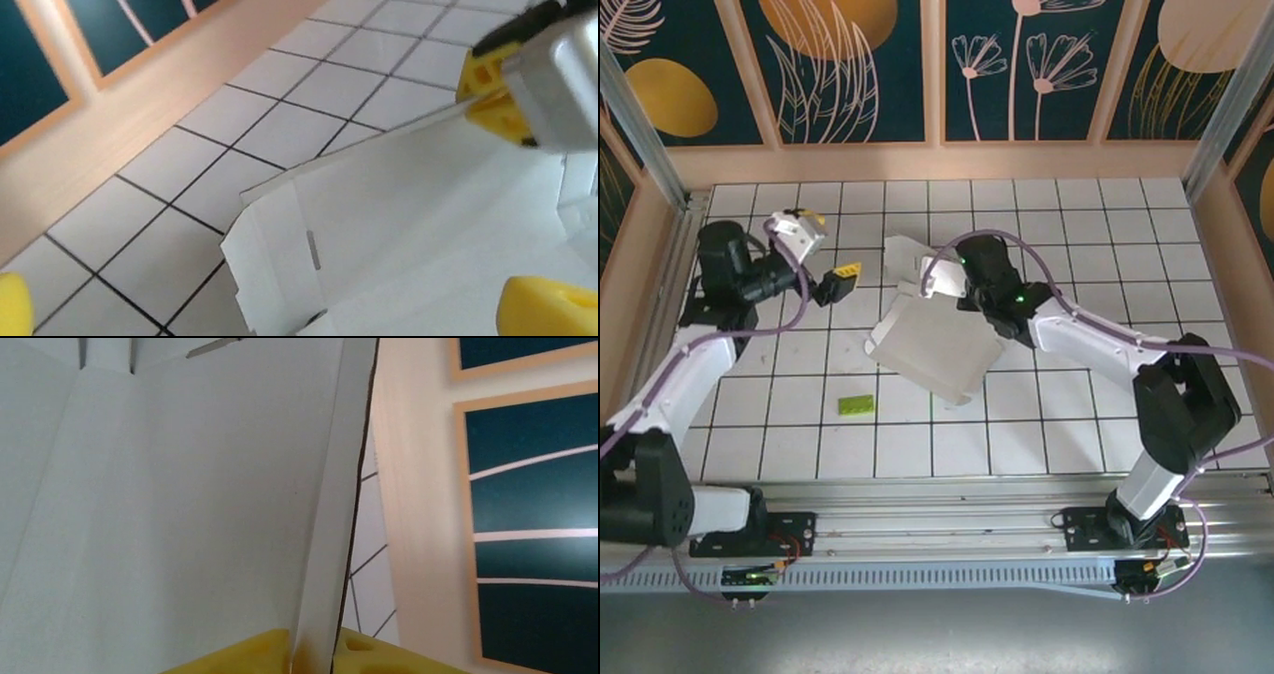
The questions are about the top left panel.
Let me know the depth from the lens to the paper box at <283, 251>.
Around 30 cm
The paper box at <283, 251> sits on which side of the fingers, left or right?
Right
